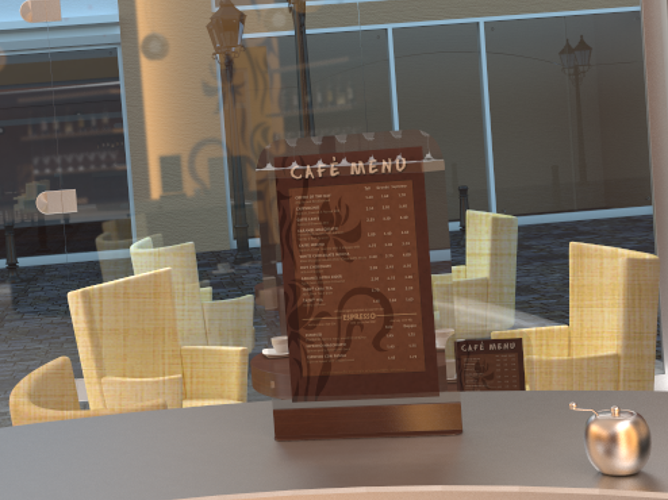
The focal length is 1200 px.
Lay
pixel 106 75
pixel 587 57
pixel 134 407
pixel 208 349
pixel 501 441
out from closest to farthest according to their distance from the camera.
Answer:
pixel 501 441 < pixel 134 407 < pixel 208 349 < pixel 106 75 < pixel 587 57

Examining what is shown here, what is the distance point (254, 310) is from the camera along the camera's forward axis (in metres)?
6.38

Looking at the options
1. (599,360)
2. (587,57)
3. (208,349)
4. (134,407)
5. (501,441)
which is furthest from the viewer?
(587,57)

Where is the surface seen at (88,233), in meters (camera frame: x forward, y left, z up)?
(6.21, 1.29, 0.09)

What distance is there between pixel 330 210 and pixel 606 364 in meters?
2.95

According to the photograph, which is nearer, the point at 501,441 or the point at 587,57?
the point at 501,441

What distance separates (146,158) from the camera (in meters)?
6.22

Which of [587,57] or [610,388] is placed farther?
[587,57]

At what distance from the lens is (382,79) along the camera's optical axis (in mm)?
6396

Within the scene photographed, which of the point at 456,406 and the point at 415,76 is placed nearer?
the point at 456,406

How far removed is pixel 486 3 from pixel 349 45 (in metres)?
0.77

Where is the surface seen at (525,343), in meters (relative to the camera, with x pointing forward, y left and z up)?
(2.98, -0.46, -0.23)

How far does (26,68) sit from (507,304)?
2.86 m

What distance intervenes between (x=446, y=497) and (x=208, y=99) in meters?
5.03

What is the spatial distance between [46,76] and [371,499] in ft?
16.6

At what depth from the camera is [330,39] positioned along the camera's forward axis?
20.8 feet

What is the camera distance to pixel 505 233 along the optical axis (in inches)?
259

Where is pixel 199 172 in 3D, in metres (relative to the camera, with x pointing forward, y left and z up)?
(6.28, 0.71, 0.41)

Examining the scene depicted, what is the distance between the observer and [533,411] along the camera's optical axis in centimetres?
175

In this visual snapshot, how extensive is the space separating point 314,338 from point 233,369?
3.39 m

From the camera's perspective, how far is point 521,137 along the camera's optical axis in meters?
6.54

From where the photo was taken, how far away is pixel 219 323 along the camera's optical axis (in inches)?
250

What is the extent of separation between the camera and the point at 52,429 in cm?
182
